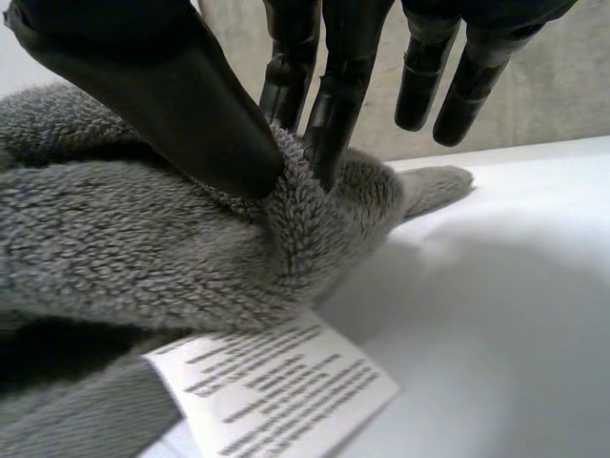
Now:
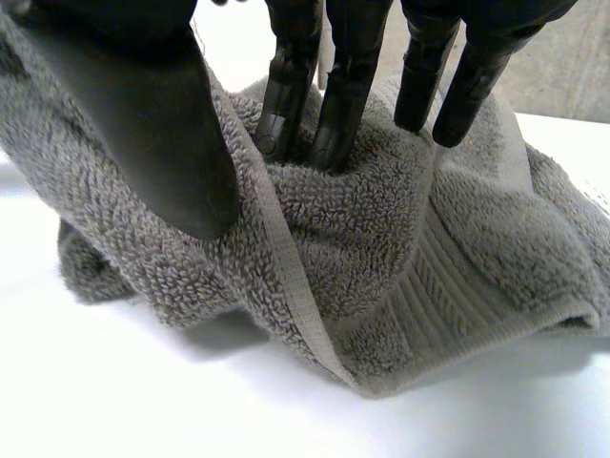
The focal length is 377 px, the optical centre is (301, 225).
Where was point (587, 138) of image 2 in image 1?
[544, 160]
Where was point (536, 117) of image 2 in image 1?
[475, 154]
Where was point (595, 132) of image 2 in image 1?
[546, 152]
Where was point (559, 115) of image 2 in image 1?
[499, 146]
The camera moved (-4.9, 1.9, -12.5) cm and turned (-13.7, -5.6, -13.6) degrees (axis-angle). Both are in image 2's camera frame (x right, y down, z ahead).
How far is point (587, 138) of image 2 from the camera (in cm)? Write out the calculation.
Same point in image 1: (544, 160)
Lens distortion: small
With the camera's turn undone = (544, 160) rotated by (13.7, 5.6, 13.6) degrees = (637, 127)
Shift in x = 637 - 587 = 50 px
Pixels from centre = 637 - 301 = 336 px
Depth = (focal length · move right - pixels from centre · move ahead) / shift = (377 · (-4.9) - 336 · (-12.5)) / 50 = (-1847.3 - (-4200)) / 50 = 2352.7 / 50 = 47.1 cm
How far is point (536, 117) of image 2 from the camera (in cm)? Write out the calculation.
Same point in image 1: (475, 154)
Lens distortion: small
With the camera's turn undone = (475, 154) rotated by (13.7, 5.6, 13.6) degrees = (560, 103)
Shift in x = 560 - 536 = 24 px
Pixels from centre = 560 - 301 = 259 px
Depth = (focal length · move right - pixels from centre · move ahead) / shift = (377 · (-4.9) - 259 · (-12.5)) / 24 = (-1847.3 - (-3237.5)) / 24 = 1390.2 / 24 = 57.9 cm
